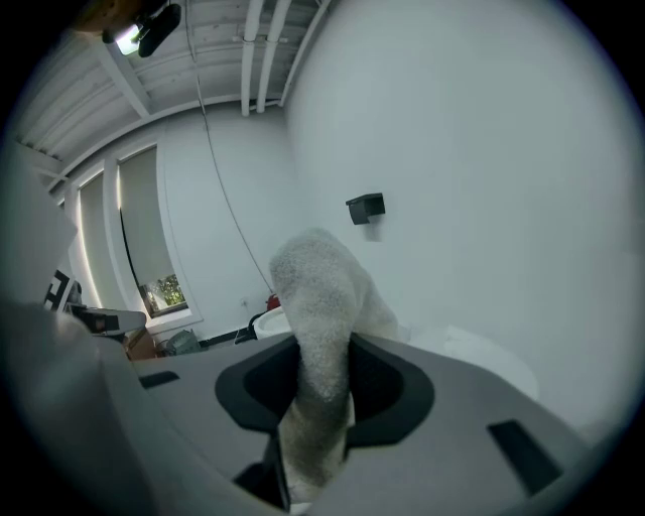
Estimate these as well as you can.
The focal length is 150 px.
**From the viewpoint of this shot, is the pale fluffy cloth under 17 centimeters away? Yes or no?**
yes

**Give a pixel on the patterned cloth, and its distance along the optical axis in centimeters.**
I don't see any patterned cloth in this image.

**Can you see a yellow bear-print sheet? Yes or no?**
no

